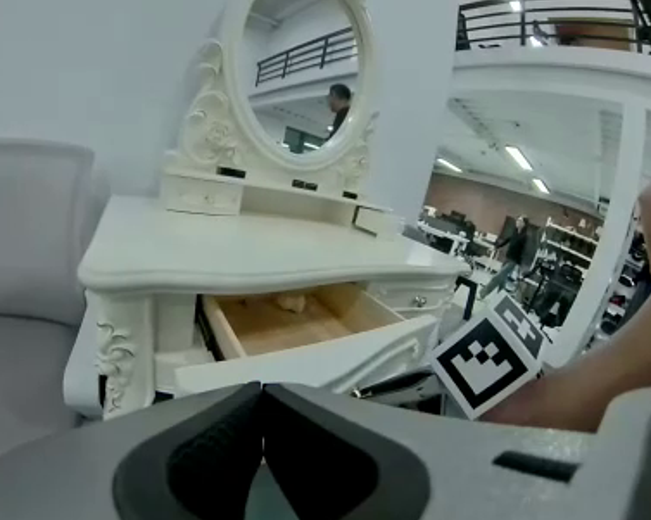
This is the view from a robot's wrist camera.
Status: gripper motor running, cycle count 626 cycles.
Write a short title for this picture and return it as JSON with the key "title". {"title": "White Dressing Table with an Open Drawer"}
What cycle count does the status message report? The status message reports 626 cycles.
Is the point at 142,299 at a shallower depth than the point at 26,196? yes
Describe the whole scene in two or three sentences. A white carved dressing table with an oval mirror stands against a pale wall, with its wide drawer pulled open and a grey chair to the left. On the right, a person's arm is next to a cube with black and white markers, and behind it is a large workspace with shelves, a standing person and a railed upper level. Dark gripper fingers point into the view from the bottom.
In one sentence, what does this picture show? It shows a gripper's view of an ornate white vanity with an open wooden drawer, in a large indoor space with people in the background.
